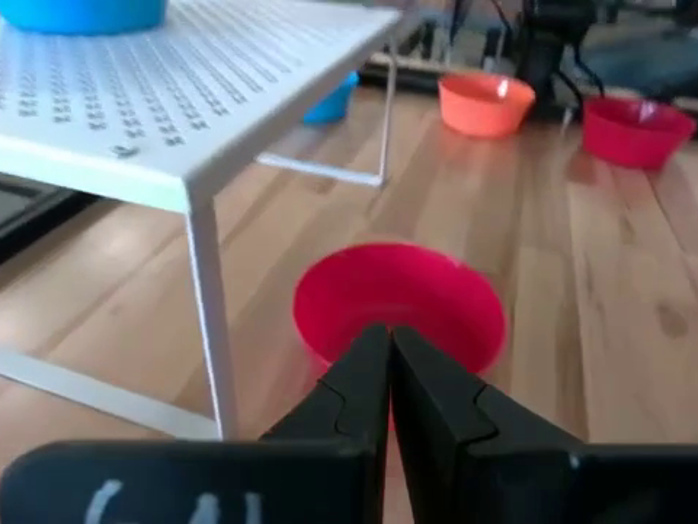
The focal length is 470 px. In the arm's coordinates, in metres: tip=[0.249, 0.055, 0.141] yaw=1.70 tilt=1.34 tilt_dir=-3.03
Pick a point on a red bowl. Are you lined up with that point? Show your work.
Red bowl: at (397, 297)
Going straight down, the gripper lands: below the image
Offset right in the image ~ 0.026 m
Offset up in the image ~ 0.177 m
Image right, in the arm's axes = (cos(yaw), sin(yaw)) = (cos(1.70), sin(1.70)) = (-0.129, 0.992)
Image up, in the arm's axes = (-sin(yaw), cos(yaw)) = (-0.992, -0.129)
Move = offset right * image right + offset up * image up = 0.026 * (-0.129, 0.992) + 0.177 * (-0.992, -0.129) = (-0.179, 0.003) m
Target = tip + move = (0.249, 0.055) + (-0.179, 0.003) = (0.070, 0.058) m
Length of the move = sqrt((-0.179)**2 + 0.003**2) = 0.179 m
Lined up (within 0.02 m)? 0.179 >= 0.02, so no
